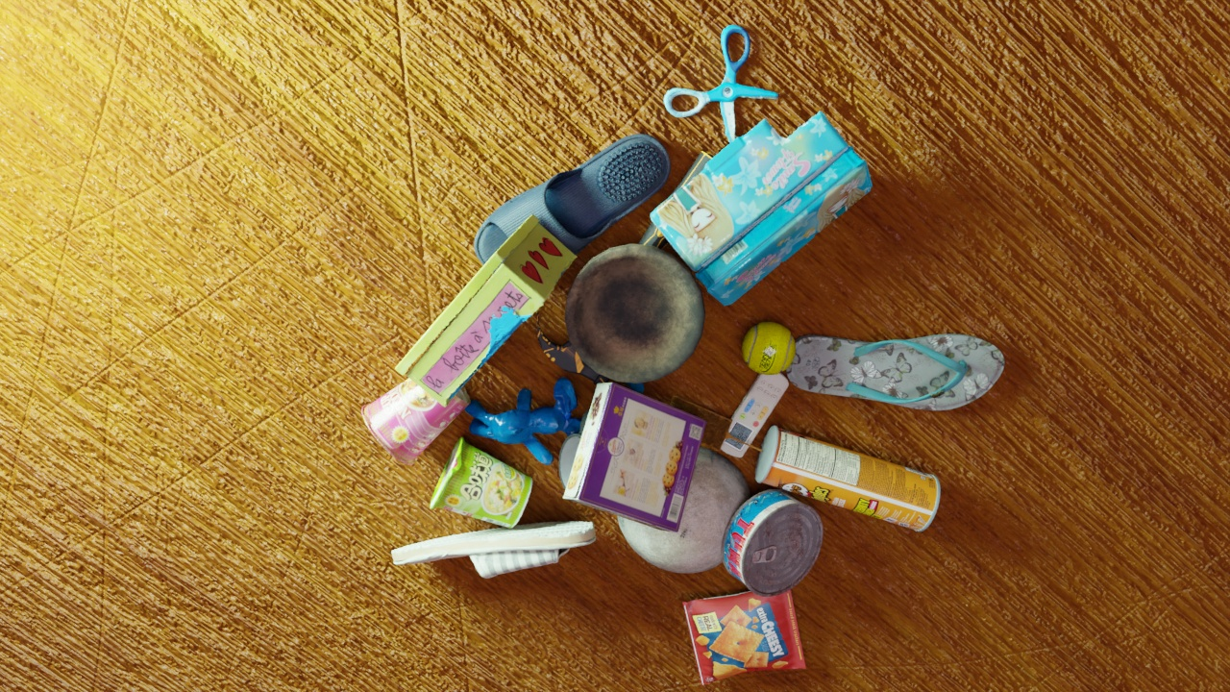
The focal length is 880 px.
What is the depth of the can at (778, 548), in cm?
112.5
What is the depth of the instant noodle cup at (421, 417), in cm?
111.4
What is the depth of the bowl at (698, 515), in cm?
113.7
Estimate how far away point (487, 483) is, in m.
1.086
